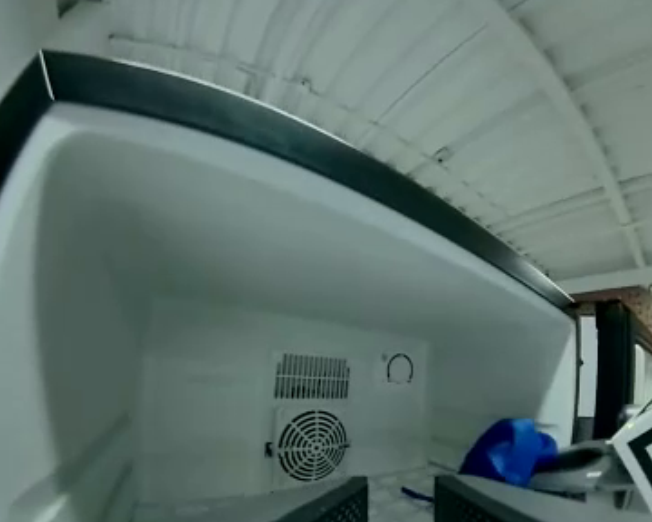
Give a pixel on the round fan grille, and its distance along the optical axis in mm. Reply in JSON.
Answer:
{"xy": [314, 444], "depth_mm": 247}

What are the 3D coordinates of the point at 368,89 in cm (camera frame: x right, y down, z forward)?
(23.5, -118.3, 182.8)

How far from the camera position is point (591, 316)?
192 mm

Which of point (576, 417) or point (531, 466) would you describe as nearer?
point (531, 466)

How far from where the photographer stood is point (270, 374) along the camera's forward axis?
10.60 inches

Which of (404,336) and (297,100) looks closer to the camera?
(404,336)

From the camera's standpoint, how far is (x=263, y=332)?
10.99 inches

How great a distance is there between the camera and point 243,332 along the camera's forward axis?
0.889 feet

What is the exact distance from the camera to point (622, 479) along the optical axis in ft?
0.216

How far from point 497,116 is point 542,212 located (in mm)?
1342

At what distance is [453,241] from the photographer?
12.6 cm

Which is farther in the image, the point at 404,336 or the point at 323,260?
the point at 404,336

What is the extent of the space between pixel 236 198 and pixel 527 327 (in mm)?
281

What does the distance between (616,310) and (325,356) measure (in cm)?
31.9

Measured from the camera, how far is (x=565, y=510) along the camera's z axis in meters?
0.036

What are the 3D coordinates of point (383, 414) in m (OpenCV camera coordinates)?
(0.066, 0.192, 0.302)

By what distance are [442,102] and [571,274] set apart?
351.5cm

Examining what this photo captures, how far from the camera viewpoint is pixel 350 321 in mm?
306
